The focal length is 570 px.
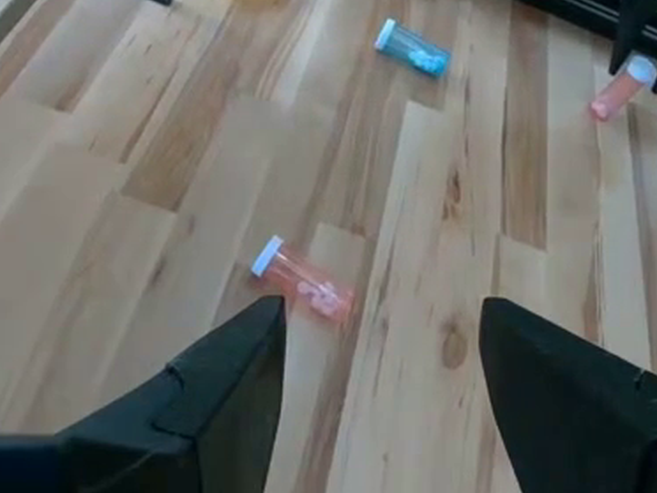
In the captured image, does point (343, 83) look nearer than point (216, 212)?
No

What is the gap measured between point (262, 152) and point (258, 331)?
32.7 cm

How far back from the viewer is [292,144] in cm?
41.4

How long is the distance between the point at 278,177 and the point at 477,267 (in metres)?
0.155

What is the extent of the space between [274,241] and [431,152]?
0.170 meters

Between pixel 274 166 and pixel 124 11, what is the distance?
171 mm

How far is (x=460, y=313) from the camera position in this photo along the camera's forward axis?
386mm

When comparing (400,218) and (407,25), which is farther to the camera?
(407,25)

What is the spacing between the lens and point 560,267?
43.0cm

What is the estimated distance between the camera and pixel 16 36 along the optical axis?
0.392 metres

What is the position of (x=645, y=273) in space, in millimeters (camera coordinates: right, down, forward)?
(254, 21, 451)

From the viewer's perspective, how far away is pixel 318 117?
433 mm

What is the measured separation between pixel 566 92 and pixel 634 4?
9.2 cm

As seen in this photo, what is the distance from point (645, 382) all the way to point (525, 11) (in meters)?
0.594

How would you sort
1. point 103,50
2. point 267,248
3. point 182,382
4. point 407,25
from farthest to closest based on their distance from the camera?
1. point 407,25
2. point 103,50
3. point 267,248
4. point 182,382

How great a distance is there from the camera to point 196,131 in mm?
396

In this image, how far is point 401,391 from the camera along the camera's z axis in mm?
348

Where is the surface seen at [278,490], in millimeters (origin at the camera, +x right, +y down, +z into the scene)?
(-26, 127, 303)

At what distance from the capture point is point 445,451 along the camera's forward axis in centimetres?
33.8

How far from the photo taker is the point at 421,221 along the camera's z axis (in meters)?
0.413

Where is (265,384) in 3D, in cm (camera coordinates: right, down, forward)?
(-0.9, 2.1, 8.7)

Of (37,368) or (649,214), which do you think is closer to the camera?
(37,368)

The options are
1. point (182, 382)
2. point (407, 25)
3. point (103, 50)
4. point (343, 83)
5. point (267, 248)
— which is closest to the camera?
point (182, 382)
